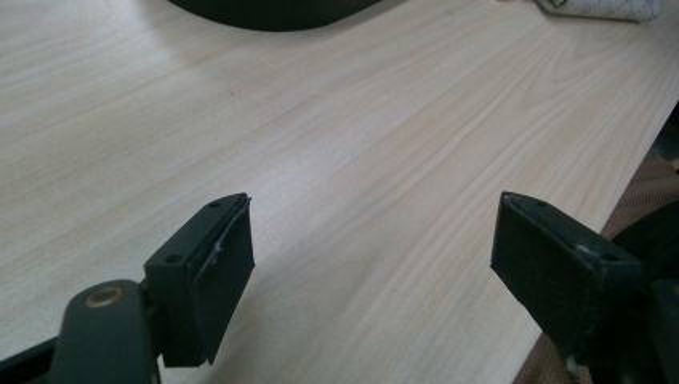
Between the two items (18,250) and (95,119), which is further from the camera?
(95,119)

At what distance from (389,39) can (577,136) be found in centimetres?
12.5

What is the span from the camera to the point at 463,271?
0.148 meters

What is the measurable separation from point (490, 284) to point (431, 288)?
0.028 m

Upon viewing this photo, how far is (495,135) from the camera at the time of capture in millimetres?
189

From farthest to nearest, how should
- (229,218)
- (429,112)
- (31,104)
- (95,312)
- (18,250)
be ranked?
1. (429,112)
2. (31,104)
3. (18,250)
4. (229,218)
5. (95,312)

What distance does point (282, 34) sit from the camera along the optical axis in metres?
0.185

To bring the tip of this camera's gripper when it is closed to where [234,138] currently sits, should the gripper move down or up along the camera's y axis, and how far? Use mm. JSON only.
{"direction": "up", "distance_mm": 31}

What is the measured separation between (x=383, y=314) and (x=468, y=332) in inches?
1.40

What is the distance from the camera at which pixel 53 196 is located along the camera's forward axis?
4.85 inches

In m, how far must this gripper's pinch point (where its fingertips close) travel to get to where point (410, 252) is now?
0.043

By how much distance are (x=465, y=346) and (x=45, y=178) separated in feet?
0.553

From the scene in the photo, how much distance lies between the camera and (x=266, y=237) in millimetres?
135

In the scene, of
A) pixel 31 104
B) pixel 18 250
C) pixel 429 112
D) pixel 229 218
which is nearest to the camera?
pixel 229 218

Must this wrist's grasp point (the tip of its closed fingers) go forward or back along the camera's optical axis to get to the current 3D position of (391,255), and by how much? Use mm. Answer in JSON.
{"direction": "forward", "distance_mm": 30}

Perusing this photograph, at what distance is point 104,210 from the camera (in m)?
0.125

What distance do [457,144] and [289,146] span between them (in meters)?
0.087

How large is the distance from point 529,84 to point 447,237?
12.9 cm

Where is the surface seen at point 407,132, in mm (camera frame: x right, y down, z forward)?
(34, -30, 175)

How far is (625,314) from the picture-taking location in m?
0.065

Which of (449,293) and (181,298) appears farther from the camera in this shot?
(449,293)

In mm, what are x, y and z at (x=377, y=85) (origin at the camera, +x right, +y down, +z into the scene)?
(20, -57, 185)

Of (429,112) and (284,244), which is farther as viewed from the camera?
(429,112)

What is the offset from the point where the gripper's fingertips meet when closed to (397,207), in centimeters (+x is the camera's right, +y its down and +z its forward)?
(1.6, -0.1, 4.1)

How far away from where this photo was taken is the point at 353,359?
123 millimetres

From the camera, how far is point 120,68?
0.153m

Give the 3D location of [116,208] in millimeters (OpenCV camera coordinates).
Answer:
(-82, 6, 126)
